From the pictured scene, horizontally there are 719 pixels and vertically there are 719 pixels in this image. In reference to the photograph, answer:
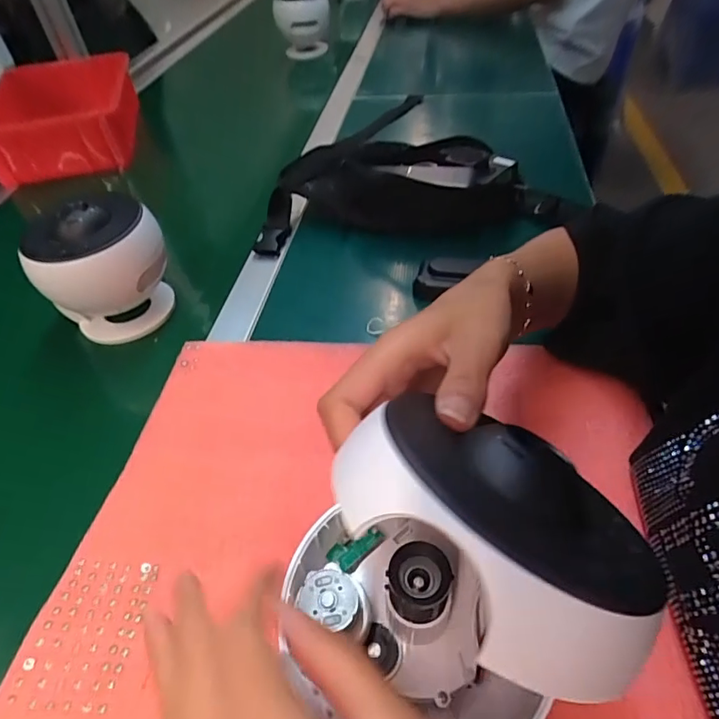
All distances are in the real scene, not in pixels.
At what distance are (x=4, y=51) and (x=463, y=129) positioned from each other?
1105mm

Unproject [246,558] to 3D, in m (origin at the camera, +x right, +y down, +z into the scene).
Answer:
(-0.071, 0.125, 0.311)

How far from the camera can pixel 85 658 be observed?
0.908 feet

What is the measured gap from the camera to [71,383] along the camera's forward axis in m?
0.62

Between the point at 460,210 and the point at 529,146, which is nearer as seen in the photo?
the point at 460,210

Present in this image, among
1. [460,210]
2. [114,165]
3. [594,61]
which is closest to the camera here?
[460,210]

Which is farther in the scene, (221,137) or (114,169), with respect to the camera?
(221,137)

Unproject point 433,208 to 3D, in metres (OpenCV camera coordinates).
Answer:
(0.077, -0.157, 0.513)

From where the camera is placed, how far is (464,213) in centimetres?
51.3

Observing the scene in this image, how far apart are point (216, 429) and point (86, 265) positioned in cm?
17.8

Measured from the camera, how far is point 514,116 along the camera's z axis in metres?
0.79

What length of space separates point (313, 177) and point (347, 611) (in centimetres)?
48.1

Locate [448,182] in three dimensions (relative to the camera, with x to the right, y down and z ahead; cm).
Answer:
(9.0, -17.9, 49.9)

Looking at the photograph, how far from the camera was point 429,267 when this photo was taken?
477 mm

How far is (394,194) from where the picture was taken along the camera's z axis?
0.51 meters

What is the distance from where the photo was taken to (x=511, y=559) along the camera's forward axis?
125mm

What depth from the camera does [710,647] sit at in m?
0.23

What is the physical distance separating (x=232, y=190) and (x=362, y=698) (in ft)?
4.74

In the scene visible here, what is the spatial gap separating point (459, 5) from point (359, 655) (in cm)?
127.8

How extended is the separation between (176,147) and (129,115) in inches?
17.34

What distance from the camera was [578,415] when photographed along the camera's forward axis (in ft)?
1.20

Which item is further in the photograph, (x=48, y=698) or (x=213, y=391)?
(x=213, y=391)

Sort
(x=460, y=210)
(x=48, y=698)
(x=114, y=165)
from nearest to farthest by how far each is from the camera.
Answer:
(x=48, y=698) < (x=460, y=210) < (x=114, y=165)
